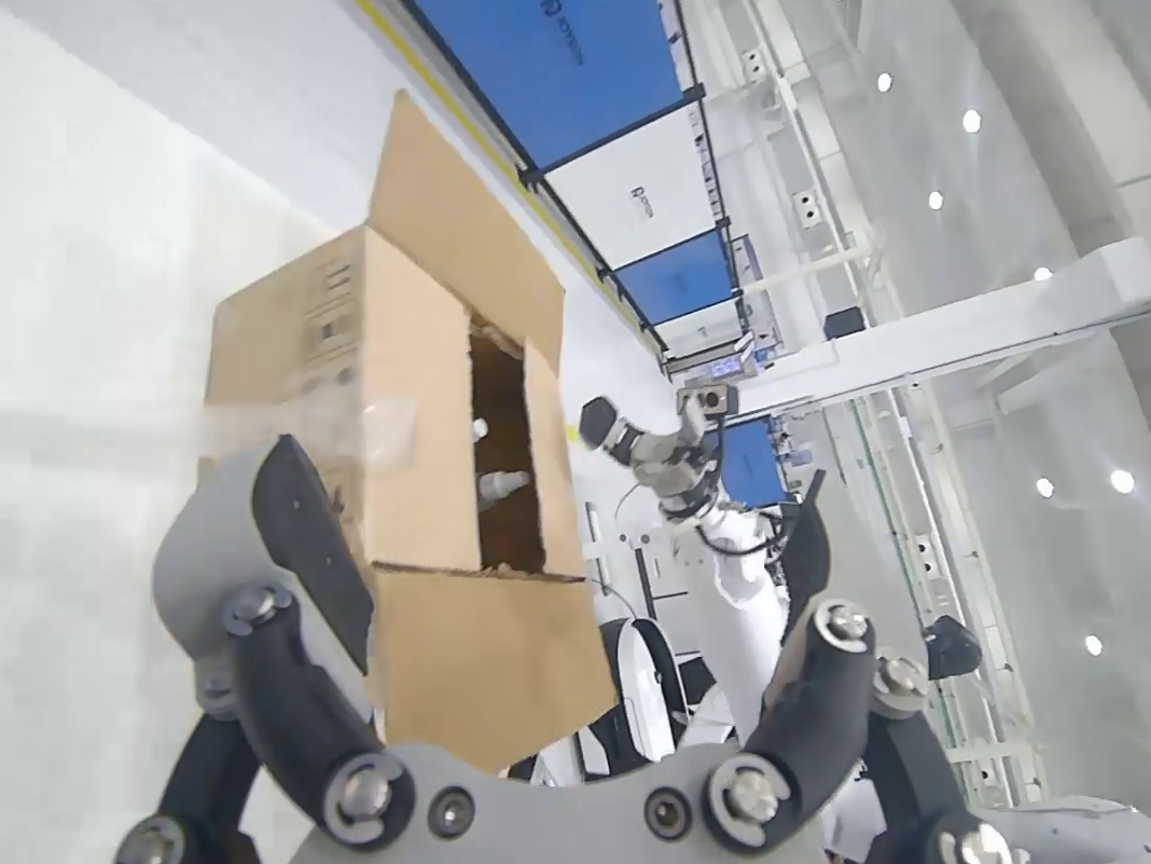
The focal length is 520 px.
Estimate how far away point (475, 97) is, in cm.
255.4
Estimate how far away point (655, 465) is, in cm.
53.4
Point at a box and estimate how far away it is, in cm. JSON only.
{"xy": [431, 313], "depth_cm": 39.2}
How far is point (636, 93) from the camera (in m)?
2.713
